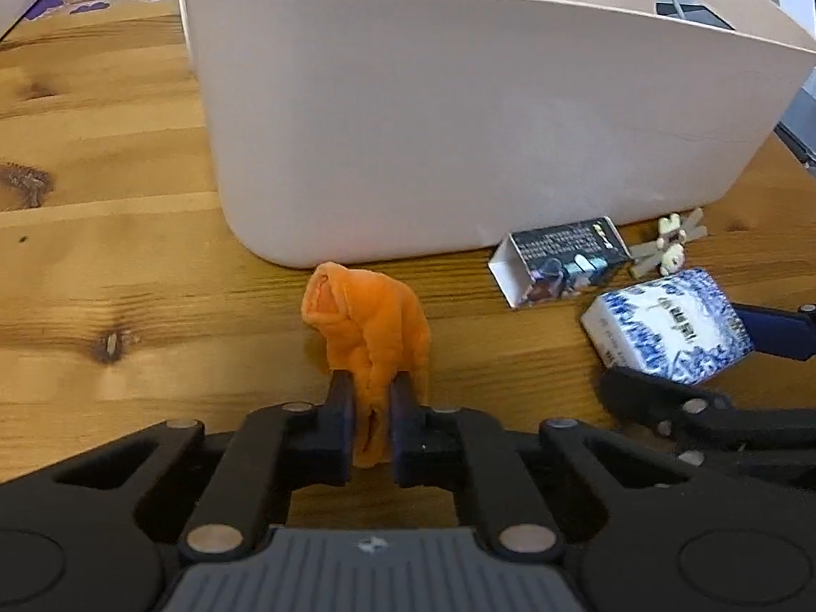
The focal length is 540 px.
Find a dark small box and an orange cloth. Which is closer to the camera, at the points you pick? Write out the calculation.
Dark small box: pixel (540, 264), depth ≈ 19.4 cm
Orange cloth: pixel (369, 319), depth ≈ 15.8 cm
Depths: 15.8 < 19.4
Closer to the camera: orange cloth
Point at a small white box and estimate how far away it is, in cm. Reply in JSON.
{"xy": [675, 326], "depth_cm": 17.9}
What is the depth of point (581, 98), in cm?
15.2
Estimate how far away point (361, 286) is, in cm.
16.2
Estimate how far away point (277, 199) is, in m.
0.168
